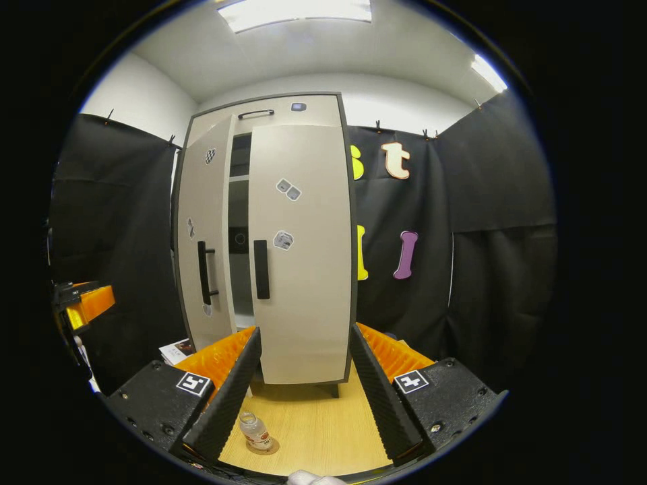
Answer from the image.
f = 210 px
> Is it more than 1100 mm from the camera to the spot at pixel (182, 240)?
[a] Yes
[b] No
[b] No
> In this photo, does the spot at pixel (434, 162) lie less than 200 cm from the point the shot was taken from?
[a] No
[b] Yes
[b] Yes
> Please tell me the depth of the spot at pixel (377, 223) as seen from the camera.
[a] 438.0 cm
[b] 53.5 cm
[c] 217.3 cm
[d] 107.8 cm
[d] 107.8 cm
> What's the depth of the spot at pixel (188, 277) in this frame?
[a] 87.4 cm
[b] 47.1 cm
[b] 47.1 cm
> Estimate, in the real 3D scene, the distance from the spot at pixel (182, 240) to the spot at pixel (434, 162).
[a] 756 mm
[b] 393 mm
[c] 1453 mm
[c] 1453 mm
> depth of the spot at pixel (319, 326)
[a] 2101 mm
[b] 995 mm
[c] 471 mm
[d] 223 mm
[c] 471 mm
